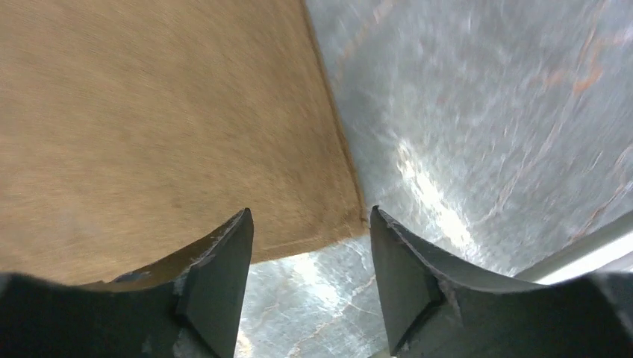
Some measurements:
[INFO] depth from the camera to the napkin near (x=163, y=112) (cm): 19
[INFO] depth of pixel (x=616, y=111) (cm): 17
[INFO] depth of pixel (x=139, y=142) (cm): 20
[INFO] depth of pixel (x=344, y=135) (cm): 18
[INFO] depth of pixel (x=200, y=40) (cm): 18
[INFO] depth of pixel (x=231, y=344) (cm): 11
